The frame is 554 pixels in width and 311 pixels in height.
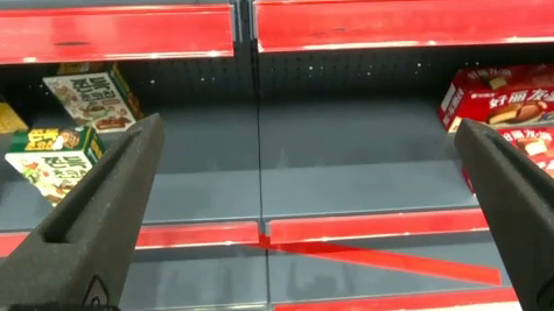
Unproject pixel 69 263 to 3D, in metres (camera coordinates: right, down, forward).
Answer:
(-0.039, 0.021, 0.077)

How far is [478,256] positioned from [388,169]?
0.47m

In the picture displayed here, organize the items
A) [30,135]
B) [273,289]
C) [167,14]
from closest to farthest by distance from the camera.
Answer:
[167,14] < [30,135] < [273,289]

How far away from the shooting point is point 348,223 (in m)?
0.67

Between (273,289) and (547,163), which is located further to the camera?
(273,289)

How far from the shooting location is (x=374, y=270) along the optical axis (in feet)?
3.21

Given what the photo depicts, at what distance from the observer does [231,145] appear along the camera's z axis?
2.410 feet

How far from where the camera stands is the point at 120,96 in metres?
0.66

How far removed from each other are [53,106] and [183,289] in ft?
1.68

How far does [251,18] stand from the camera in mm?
302

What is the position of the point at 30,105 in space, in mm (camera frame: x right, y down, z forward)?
(-469, -97, 763)

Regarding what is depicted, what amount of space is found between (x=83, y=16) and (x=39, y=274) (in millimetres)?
273

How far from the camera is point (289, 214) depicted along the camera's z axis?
0.66m

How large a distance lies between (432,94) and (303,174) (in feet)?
1.08

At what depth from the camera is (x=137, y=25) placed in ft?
0.99

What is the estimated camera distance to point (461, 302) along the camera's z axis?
1002 millimetres

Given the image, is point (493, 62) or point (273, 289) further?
point (273, 289)

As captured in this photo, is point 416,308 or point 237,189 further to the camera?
point 416,308

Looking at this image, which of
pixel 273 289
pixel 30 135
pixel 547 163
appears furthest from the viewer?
pixel 273 289

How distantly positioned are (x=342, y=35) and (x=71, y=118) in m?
0.61

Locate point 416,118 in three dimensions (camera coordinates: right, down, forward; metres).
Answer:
(0.281, -0.075, 0.769)

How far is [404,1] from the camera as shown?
1.019 ft

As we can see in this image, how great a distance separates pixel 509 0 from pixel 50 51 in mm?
376
